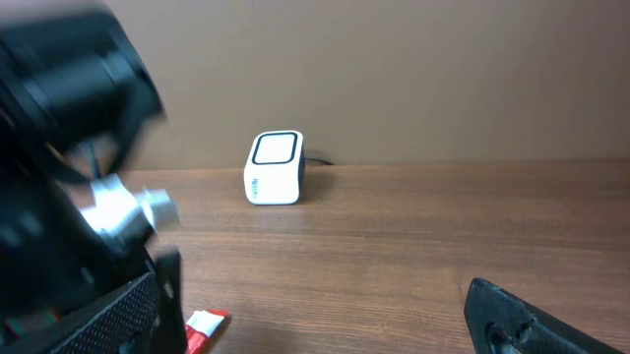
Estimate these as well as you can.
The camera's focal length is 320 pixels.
The white barcode scanner lies to the gripper's left.
Depth-wise, along the approach, the white barcode scanner lies in front of the fingers by 39.7 centimeters.
